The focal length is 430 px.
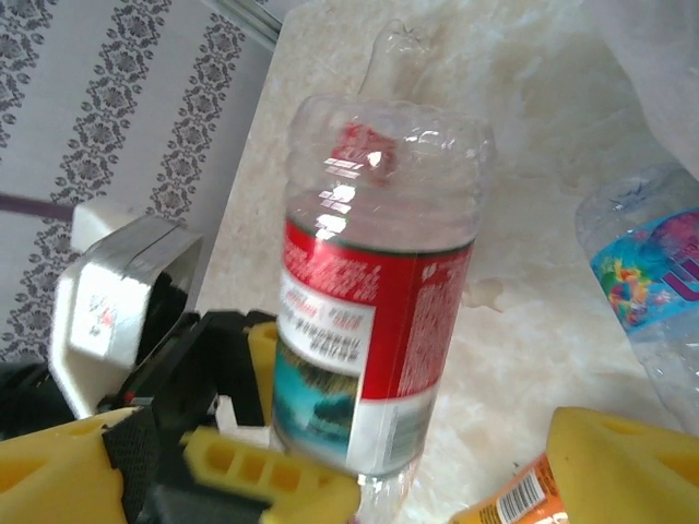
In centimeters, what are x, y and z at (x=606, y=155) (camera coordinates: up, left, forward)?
(8.2, -18.8, 31.2)

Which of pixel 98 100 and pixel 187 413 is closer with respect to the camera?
pixel 187 413

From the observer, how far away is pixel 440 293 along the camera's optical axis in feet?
0.42

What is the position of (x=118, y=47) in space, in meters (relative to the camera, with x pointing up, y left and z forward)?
(0.339, 0.358, 0.657)

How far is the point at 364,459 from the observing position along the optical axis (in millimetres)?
145

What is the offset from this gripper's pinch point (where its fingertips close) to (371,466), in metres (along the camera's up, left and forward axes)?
(-0.033, -0.007, 0.054)

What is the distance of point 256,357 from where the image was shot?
209 mm

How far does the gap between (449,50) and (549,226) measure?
23.8 cm

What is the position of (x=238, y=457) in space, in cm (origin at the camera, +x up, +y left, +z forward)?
(-6.5, 3.8, 14.6)

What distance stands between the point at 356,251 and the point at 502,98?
0.34m

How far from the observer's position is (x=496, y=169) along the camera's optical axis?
37.6 cm

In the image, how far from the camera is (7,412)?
177mm

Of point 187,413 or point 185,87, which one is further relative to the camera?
point 185,87

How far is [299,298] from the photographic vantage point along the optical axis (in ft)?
0.44

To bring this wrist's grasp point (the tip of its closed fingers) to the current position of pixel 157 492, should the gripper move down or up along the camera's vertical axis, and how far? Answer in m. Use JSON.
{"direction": "down", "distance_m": 0.034}

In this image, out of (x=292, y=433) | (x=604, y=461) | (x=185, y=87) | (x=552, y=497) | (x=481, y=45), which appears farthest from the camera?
(x=185, y=87)

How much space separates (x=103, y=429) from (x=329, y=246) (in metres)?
0.07

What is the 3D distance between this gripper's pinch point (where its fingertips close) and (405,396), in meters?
0.05

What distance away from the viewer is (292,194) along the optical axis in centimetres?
12.9

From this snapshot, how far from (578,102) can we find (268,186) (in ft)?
1.44

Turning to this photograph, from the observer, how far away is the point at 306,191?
0.12 meters

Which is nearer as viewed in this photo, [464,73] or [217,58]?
[464,73]

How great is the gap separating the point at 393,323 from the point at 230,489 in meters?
0.07

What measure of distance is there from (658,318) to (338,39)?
1.854 feet

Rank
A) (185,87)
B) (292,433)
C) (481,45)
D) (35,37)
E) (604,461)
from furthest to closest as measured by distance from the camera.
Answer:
(185,87) > (35,37) > (481,45) > (292,433) > (604,461)

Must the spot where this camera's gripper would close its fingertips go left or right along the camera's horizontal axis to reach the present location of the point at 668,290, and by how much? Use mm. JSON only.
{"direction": "right", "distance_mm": 155}

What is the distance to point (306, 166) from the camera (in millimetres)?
125
